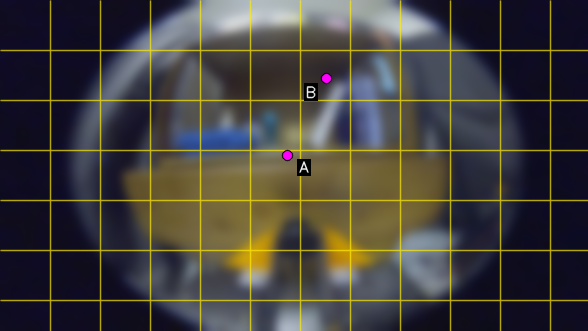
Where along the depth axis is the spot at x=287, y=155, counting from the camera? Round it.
0.25 m
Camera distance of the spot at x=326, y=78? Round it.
0.56 m
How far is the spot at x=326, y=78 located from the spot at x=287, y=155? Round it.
0.55 m
